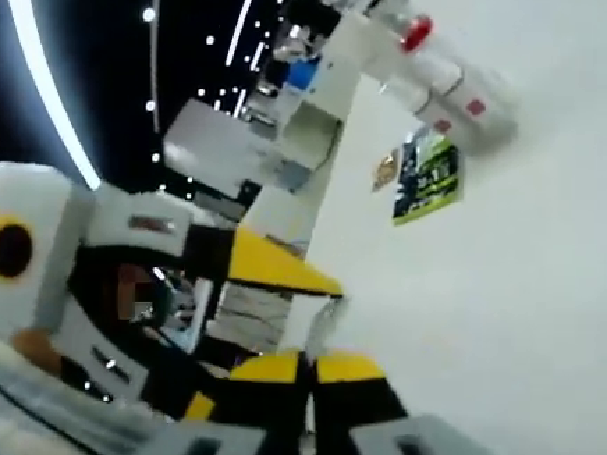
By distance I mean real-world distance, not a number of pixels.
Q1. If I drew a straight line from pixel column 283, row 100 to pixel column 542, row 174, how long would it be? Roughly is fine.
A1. 3.5m.

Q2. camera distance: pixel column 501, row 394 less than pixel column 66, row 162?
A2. Yes.

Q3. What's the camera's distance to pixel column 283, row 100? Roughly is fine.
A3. 3.3m.

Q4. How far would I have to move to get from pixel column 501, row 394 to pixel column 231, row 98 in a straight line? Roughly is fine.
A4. 5.7m.

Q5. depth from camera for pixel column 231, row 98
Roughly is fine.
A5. 5.0m.

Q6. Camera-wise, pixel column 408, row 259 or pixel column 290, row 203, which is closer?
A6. Pixel column 408, row 259.

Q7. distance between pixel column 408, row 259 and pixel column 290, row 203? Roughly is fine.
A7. 2.0m.

